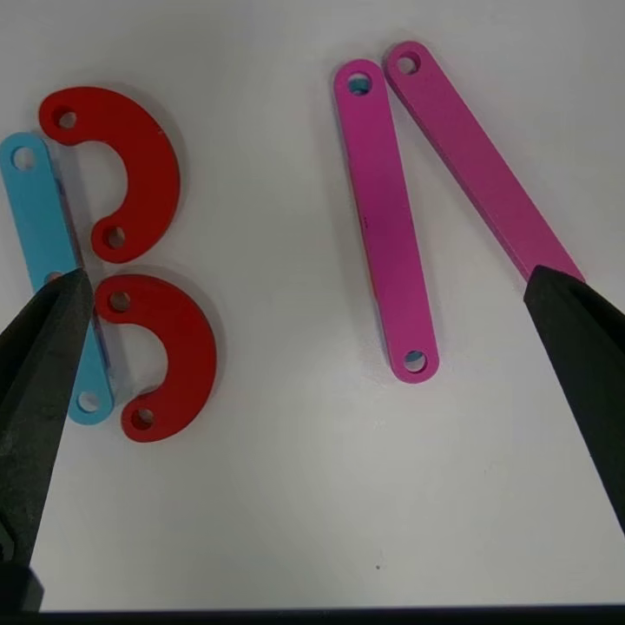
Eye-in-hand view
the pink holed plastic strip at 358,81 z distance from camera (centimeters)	22
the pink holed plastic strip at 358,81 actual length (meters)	0.13
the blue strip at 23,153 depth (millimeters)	226
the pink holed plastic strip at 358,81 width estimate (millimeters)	21
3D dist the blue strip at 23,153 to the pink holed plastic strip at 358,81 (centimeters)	14
